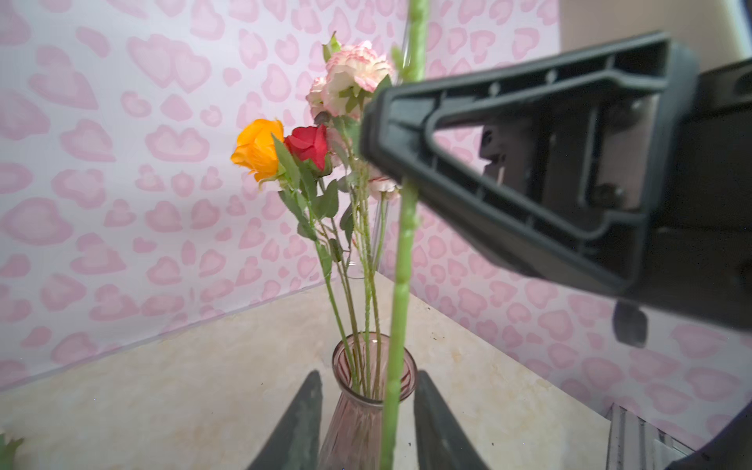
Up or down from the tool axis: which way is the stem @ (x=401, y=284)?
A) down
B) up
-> B
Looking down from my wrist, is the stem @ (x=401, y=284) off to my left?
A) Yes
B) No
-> B
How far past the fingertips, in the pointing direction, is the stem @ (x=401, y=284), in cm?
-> 0.5 centimeters
